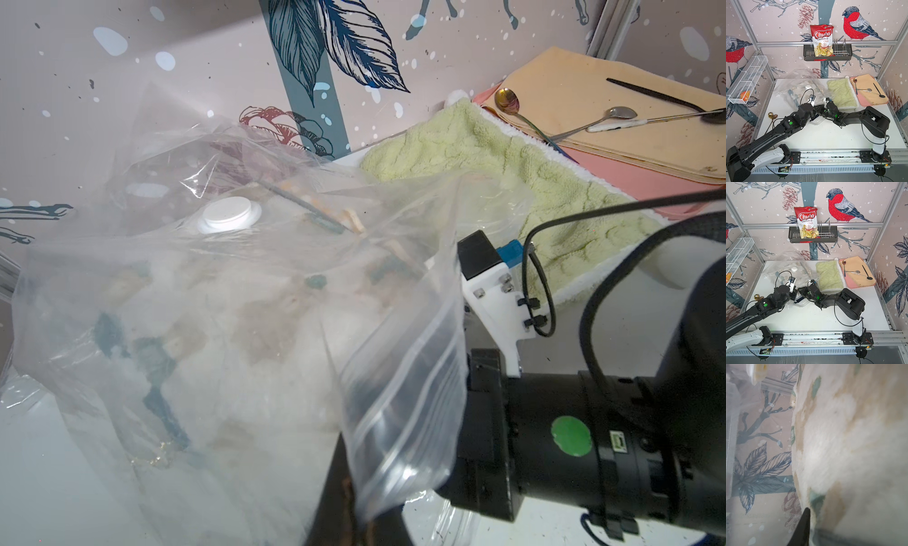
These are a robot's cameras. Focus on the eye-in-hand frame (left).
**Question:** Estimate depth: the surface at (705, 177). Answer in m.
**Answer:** 0.421

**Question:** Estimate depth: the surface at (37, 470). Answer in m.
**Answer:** 0.324

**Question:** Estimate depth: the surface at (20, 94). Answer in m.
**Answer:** 0.380

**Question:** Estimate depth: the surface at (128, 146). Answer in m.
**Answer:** 0.464

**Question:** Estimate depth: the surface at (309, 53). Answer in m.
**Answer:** 0.486

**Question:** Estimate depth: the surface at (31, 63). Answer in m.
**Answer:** 0.366

